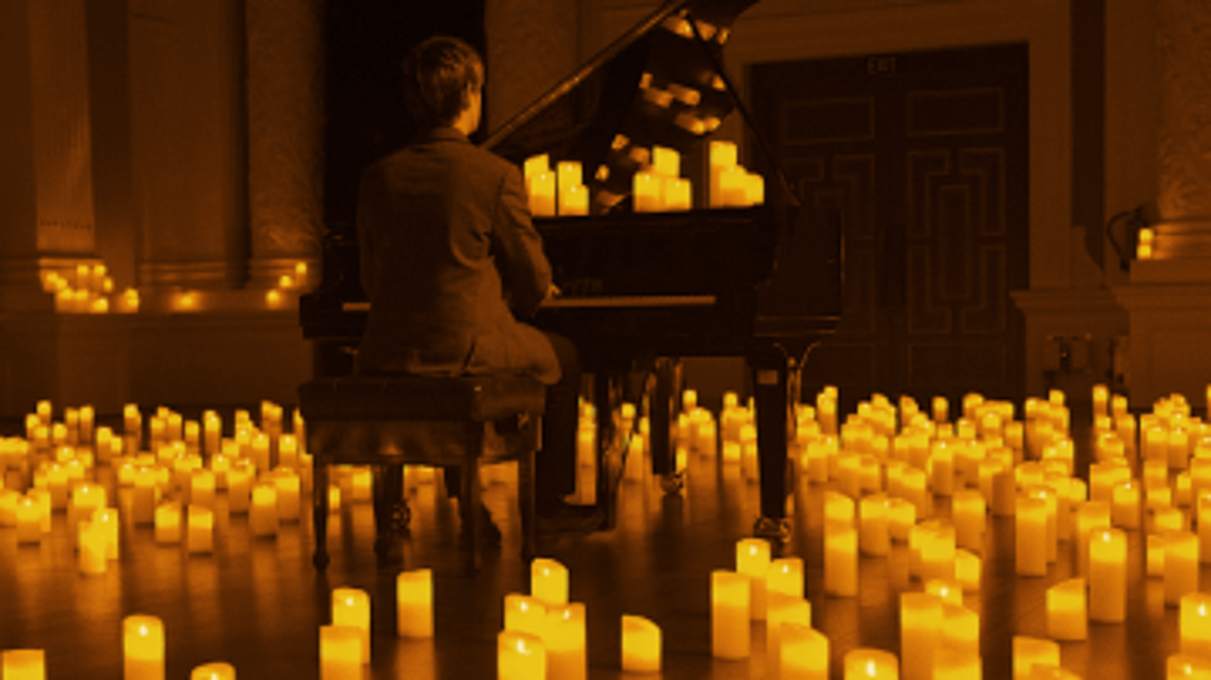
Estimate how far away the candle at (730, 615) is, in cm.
368.2
